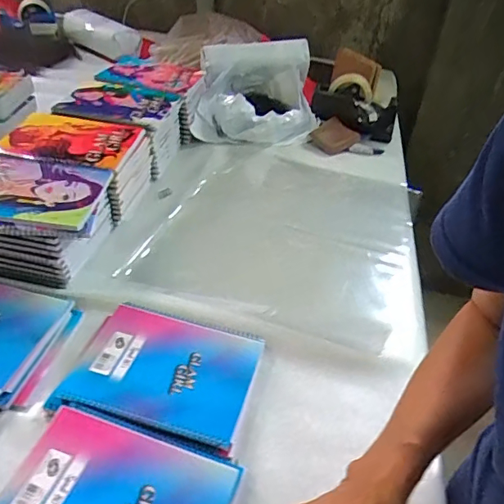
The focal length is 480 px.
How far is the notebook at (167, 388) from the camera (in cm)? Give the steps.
Opposite edges: (50, 393), (233, 441)
Actual span ~ 22.1 cm
Span in pixels = sqrt((233 - 50)**2 + (441 - 393)**2) = 189 px
Depth = focal length * actual span / span in pixels = 480 * 22.1 / 189 = 56.1 cm
